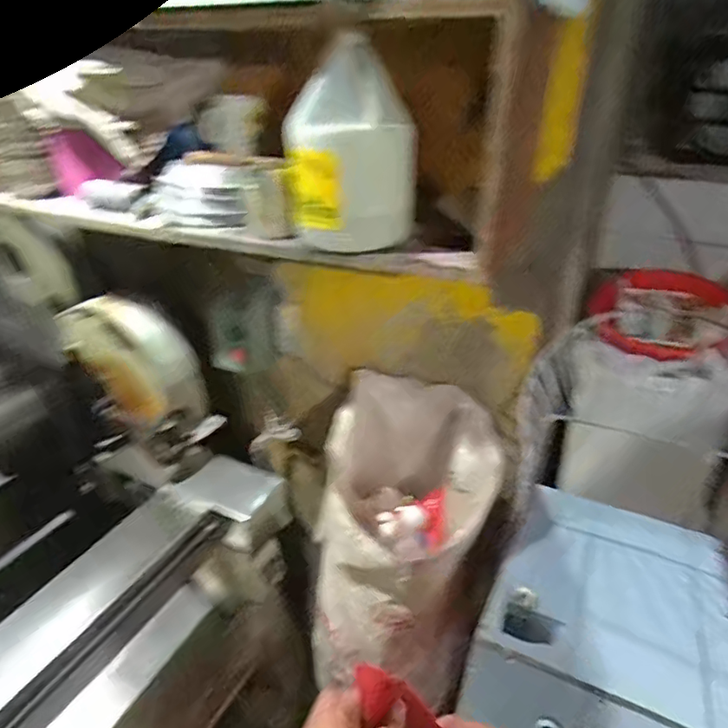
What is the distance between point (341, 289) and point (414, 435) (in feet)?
1.044

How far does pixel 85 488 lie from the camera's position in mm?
1115

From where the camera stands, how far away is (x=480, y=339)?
3.247 feet

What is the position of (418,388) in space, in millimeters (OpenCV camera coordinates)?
(104, 47, 1083)

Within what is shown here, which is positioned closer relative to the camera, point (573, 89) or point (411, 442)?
point (573, 89)

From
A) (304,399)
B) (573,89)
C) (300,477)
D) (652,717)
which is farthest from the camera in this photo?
(300,477)

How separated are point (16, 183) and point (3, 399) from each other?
41.1 centimetres

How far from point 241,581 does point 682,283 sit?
169.5 centimetres

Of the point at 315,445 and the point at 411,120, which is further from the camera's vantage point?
the point at 315,445

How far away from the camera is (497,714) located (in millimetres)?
703

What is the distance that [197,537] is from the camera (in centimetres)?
99.8

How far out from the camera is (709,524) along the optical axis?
178.1cm

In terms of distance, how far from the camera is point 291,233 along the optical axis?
31.22 inches

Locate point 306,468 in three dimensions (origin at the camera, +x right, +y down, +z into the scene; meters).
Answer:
(-0.139, 0.251, 1.359)

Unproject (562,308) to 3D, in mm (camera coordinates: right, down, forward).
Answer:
(575, -161, 1631)

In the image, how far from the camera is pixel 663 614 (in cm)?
85.3

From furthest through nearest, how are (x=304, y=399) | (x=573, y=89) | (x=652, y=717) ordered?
(x=304, y=399)
(x=573, y=89)
(x=652, y=717)

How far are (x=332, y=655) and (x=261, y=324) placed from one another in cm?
65.9

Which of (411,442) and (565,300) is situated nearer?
(411,442)

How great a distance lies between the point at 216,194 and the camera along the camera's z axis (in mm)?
898

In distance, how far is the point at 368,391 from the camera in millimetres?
1131

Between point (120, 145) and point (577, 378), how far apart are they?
141.5cm

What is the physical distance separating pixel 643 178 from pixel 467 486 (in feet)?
5.228
